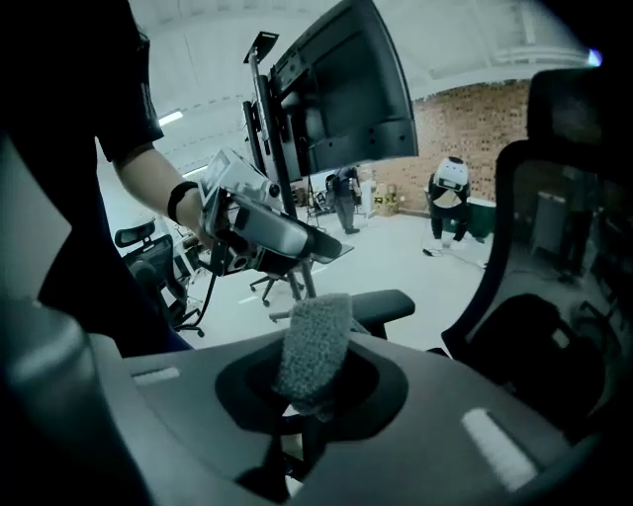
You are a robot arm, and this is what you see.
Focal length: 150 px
[INFO] proximity winner point x=330, y=142 vs point x=232, y=204: point x=232, y=204
[INFO] depth at point x=411, y=180: 2.83 m
[INFO] point x=436, y=265 distance from point x=323, y=267: 1.36 m
[INFO] which nearer point x=254, y=306 vs point x=331, y=248: point x=331, y=248
